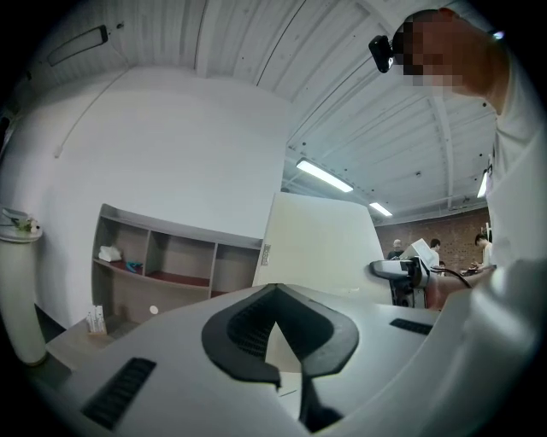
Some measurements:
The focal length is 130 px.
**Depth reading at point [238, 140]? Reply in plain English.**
The scene depth at point [238, 140] is 84.7 centimetres.

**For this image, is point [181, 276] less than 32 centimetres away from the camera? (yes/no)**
No.

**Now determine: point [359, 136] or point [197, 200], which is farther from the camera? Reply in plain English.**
Of point [359, 136] and point [197, 200], the more distant from the viewpoint is point [359, 136].

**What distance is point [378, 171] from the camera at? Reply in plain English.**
Along the camera's viewing axis, point [378, 171] is 211.6 centimetres out.

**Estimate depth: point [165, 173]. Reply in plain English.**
The depth of point [165, 173] is 61.0 centimetres.

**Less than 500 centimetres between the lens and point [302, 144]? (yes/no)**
Yes.

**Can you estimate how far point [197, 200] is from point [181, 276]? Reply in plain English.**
In the real scene, point [181, 276] and point [197, 200] are separated by 42.8 centimetres, point to point.

